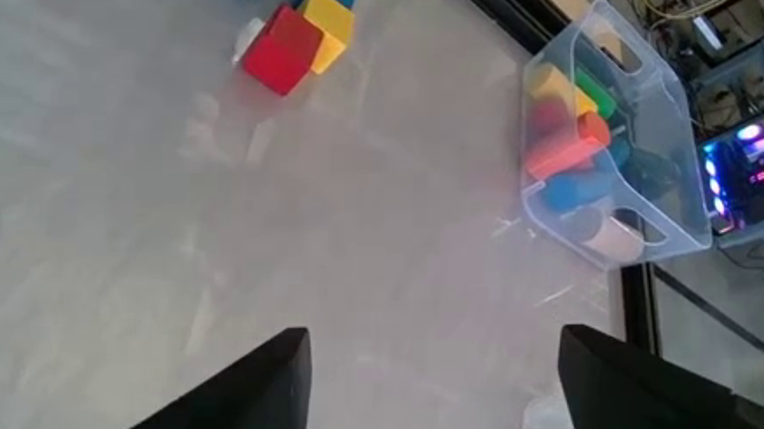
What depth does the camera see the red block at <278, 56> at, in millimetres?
approx. 301 millimetres
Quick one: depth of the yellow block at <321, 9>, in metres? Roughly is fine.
approx. 0.32 metres
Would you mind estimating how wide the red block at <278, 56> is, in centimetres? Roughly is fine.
approx. 3 centimetres
